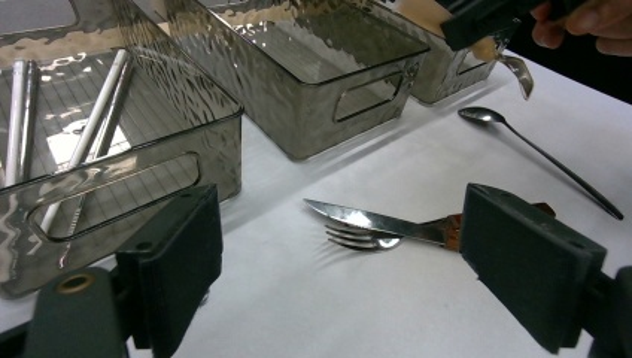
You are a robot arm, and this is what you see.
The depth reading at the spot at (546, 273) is 6.9 cm.
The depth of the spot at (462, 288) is 22.0 cm.
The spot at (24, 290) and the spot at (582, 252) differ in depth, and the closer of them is the spot at (582, 252).
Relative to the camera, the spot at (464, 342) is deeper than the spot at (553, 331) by 12.6 cm.
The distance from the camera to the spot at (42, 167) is 23.6 cm.
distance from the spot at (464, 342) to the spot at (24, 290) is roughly 25.2 cm
